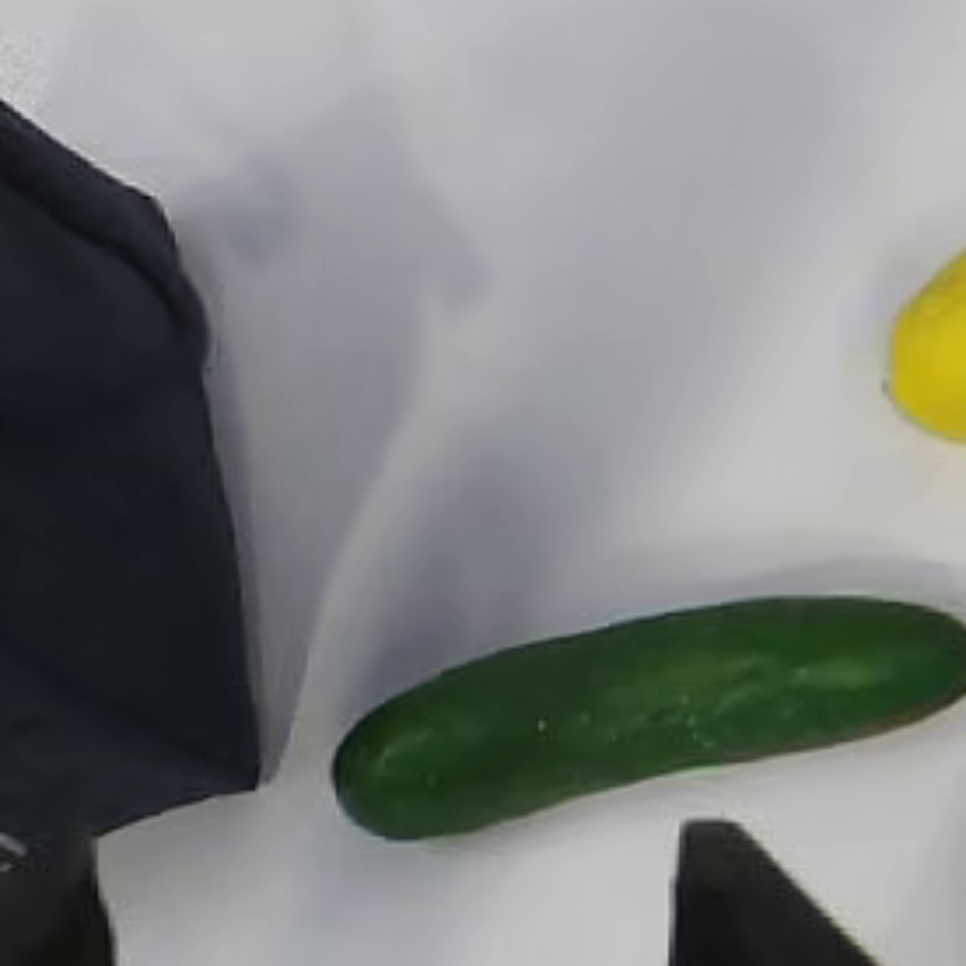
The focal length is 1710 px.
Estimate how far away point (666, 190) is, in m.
0.537
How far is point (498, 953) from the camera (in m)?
0.470
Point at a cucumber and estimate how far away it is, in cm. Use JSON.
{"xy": [537, 726], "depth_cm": 44.3}
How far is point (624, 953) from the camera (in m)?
0.453
